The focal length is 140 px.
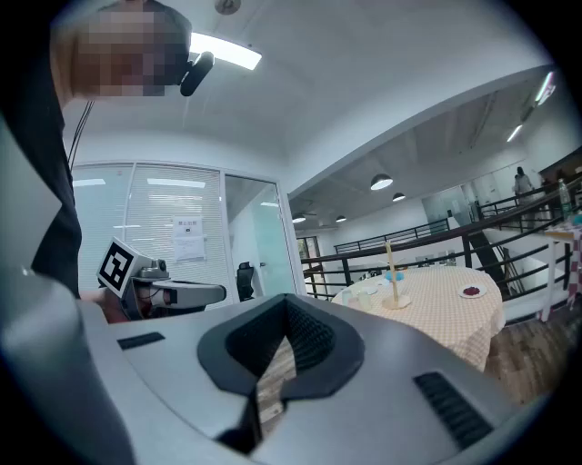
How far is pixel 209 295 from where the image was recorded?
172 mm

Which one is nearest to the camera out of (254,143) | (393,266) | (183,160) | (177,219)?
(393,266)

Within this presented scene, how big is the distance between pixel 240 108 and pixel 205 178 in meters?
1.487

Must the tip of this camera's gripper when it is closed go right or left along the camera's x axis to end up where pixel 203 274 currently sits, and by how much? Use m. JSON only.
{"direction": "left", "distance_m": 0.918}

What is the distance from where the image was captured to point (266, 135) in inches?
96.26

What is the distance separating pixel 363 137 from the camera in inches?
52.91

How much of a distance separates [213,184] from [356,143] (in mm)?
1874

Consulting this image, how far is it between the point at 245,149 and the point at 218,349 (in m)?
2.553

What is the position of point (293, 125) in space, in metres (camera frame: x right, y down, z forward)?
(0.099, -2.029, 2.337)

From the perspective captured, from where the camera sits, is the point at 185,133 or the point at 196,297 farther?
the point at 185,133

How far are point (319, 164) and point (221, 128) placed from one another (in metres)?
1.736

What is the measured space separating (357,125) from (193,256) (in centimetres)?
248.6

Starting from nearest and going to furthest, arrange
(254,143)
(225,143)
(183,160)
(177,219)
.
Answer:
(177,219) < (183,160) < (225,143) < (254,143)

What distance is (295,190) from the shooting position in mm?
2317

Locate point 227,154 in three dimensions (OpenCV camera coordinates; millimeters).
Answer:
(-920, -1126, 1849)

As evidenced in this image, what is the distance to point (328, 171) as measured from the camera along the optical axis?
186.2 cm

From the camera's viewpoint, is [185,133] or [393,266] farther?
[185,133]

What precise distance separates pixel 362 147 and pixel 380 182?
158.0 centimetres

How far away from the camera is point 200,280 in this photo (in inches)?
50.61

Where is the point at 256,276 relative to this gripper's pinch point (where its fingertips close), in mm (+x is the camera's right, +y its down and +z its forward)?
(-728, 1073, 2971)

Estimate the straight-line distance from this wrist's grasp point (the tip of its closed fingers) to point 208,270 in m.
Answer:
1.584

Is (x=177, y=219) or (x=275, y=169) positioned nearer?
(x=177, y=219)

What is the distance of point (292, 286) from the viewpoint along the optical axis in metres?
2.094

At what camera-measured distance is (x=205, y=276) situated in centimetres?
132.8

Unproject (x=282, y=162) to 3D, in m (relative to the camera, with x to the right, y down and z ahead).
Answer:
(-0.115, -1.300, 2.525)

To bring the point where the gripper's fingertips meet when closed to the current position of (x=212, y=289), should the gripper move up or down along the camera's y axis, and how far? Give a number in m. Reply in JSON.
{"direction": "down", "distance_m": 0.036}

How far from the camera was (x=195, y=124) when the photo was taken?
1582mm
